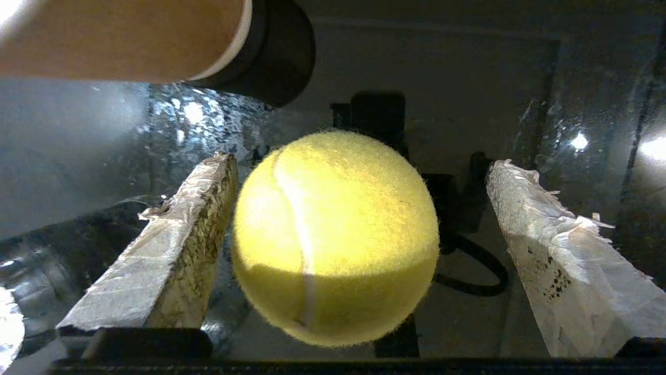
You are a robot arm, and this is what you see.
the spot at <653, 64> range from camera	16.7 cm
